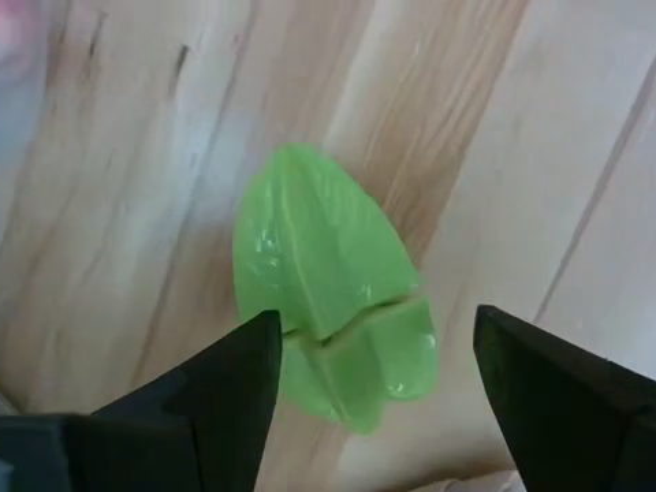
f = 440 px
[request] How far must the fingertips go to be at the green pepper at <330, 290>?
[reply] roughly 0.6 in
